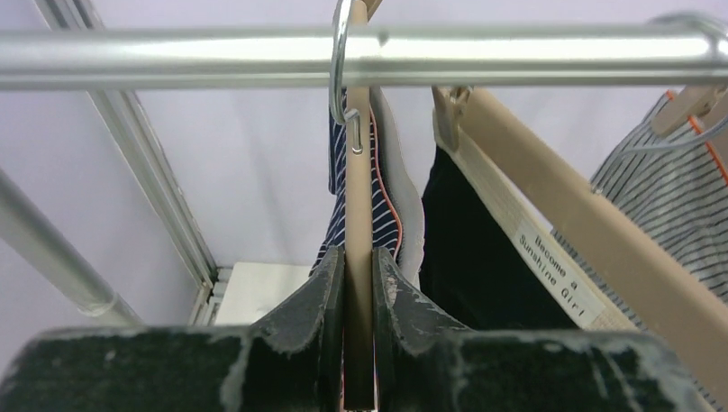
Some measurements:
Identify the one closer to the camera: pixel [574, 181] or pixel [45, 116].
Answer: pixel [574, 181]
Would you say pixel [577, 232] sits under 100 millimeters away from the camera?
Answer: No
how far away is pixel [71, 95] from the camera in this shot
Give it in millimetres. Just the number.
Answer: 411
What's the z-distance of pixel [582, 269] from the camera? Give it in millimetres. Just the number.
Answer: 205
From the camera, how far is pixel [187, 131]? Give it in millimetres. Just the number.
Answer: 509
Depth reading at pixel [610, 123]? Give it in millimetres. Just the number.
Answer: 467
